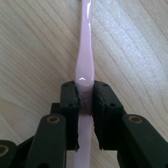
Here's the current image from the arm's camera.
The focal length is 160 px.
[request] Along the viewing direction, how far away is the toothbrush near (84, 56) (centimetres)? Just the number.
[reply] 10.1
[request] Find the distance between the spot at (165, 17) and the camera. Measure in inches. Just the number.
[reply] 4.3
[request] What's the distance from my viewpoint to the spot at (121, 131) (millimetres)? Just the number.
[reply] 74
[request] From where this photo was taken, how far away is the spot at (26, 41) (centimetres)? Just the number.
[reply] 10.6
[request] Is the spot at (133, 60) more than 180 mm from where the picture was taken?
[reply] No
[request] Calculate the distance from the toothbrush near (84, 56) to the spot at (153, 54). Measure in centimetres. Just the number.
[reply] 5.0
